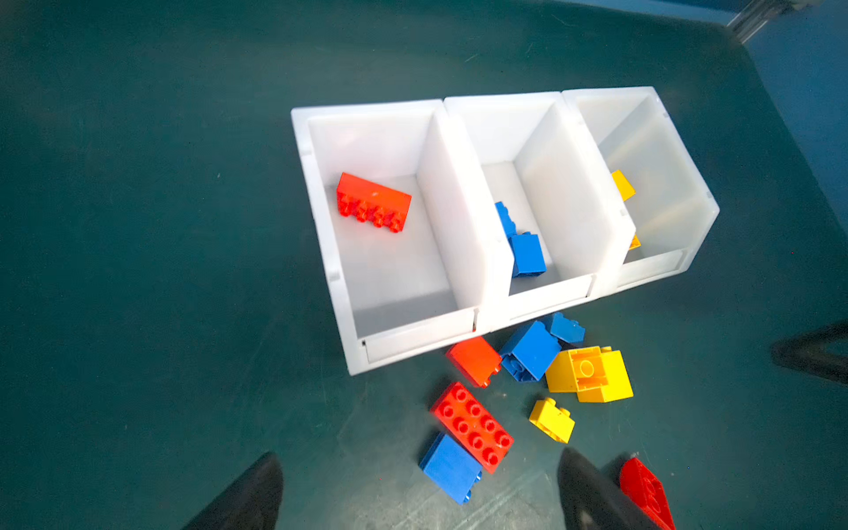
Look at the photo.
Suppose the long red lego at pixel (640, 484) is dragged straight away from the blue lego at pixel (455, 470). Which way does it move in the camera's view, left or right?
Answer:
right
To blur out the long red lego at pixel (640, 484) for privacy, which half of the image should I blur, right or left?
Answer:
right
